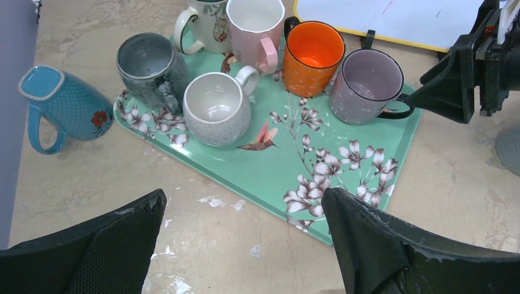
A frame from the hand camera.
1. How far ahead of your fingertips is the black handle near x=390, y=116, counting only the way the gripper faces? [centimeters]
25.1 centimeters.
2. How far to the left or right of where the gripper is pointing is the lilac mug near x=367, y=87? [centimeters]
That's 18.1 centimeters right.
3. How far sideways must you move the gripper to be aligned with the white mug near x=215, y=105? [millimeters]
64 millimeters left.
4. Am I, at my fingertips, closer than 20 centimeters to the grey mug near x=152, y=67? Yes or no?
No.
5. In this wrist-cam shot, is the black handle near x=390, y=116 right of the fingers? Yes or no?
Yes.
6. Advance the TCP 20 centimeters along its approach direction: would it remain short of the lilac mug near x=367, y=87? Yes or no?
Yes.
